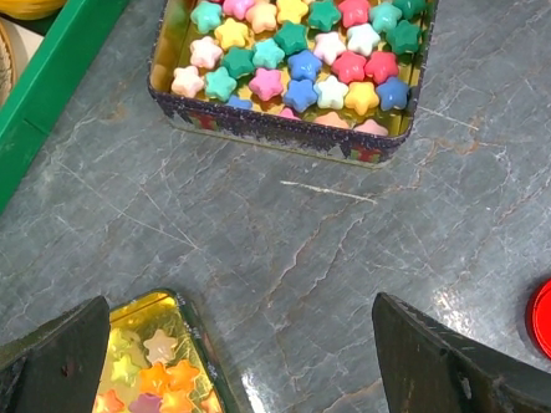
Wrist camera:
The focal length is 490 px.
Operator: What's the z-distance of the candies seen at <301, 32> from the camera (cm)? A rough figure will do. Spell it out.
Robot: Thirty-six centimetres
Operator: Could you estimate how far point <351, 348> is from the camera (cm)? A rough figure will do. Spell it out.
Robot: Thirty-two centimetres
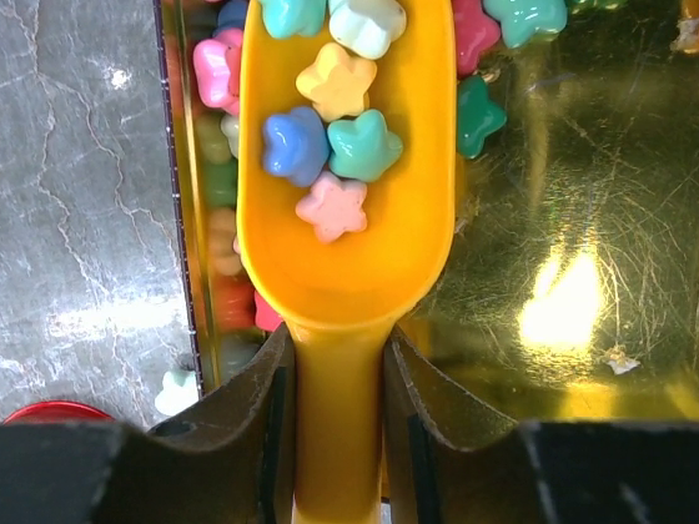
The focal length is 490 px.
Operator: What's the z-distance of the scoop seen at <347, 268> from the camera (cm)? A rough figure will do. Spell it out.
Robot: Fourteen centimetres
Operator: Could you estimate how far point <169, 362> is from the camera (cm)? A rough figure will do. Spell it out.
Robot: Twenty centimetres
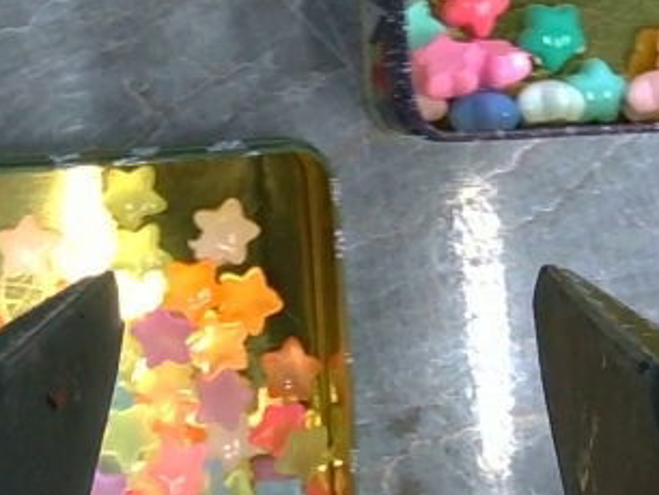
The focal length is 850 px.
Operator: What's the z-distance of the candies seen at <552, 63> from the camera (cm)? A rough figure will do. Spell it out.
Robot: Twenty-nine centimetres
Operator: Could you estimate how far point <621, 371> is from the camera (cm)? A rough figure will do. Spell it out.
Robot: Eleven centimetres
